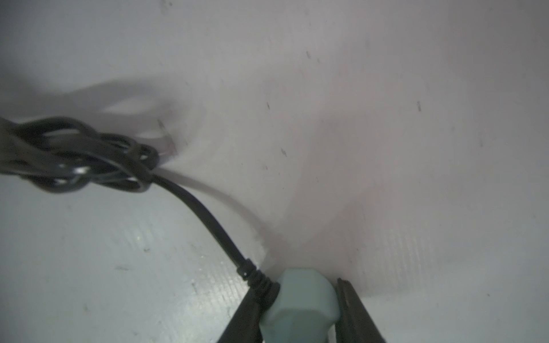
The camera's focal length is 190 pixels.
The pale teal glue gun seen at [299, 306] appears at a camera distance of 7.2 centimeters.
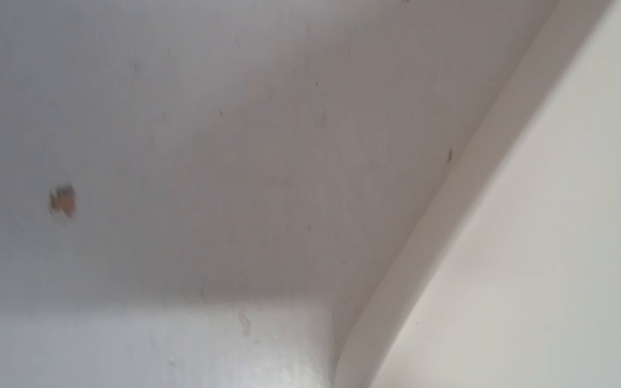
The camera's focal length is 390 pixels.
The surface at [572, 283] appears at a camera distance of 13.9 centimeters.
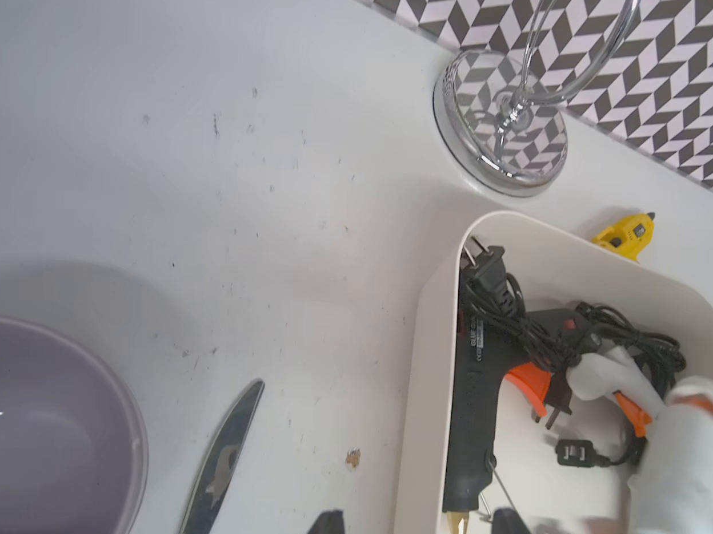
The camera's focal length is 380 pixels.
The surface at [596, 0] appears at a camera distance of 34.6 centimeters.
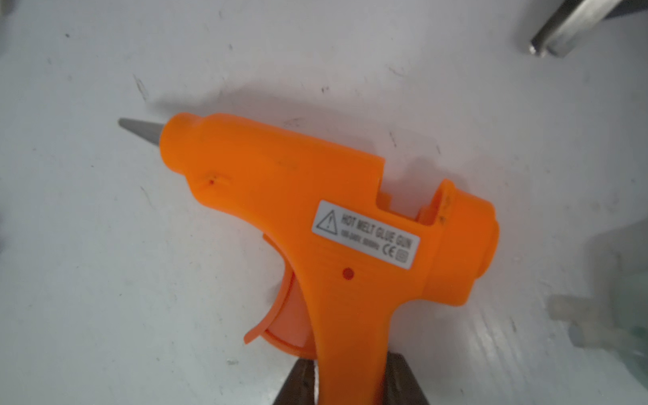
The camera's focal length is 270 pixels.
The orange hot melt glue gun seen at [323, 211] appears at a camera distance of 8.0 centimeters.
